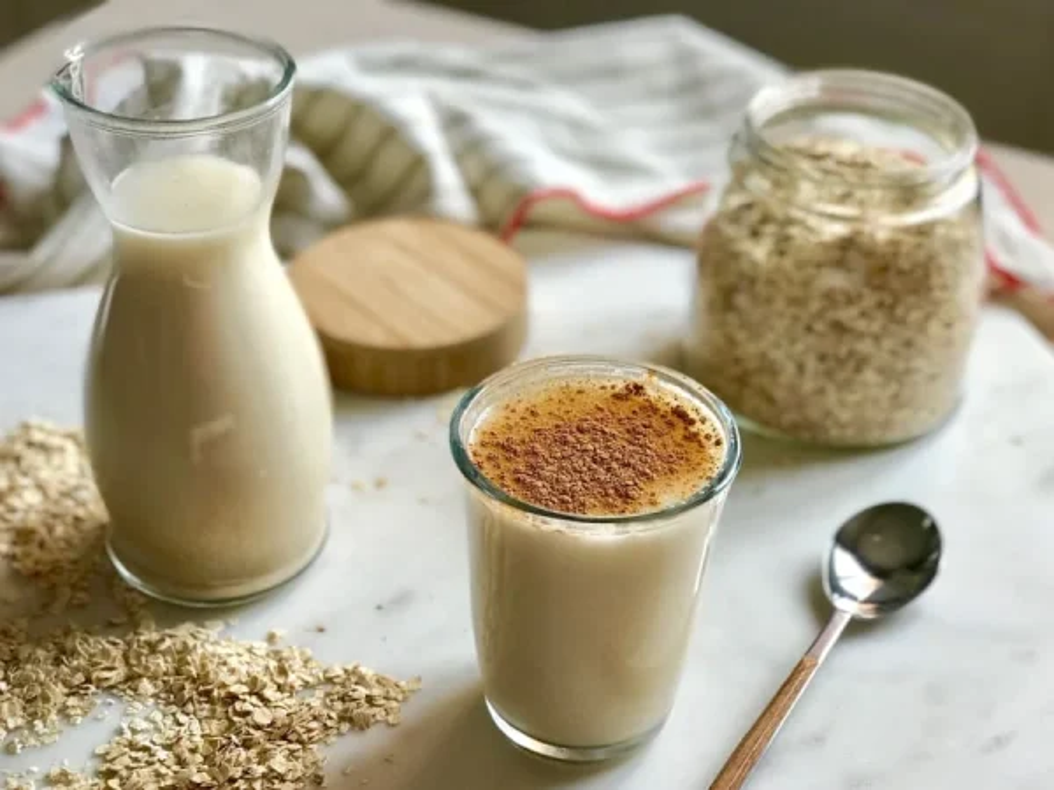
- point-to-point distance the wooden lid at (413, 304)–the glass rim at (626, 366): 18 centimetres.
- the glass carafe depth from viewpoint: 62 centimetres.
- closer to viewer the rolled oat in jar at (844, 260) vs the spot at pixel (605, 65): The rolled oat in jar at (844, 260).
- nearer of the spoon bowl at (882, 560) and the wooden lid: The spoon bowl.
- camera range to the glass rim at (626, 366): 62 centimetres.
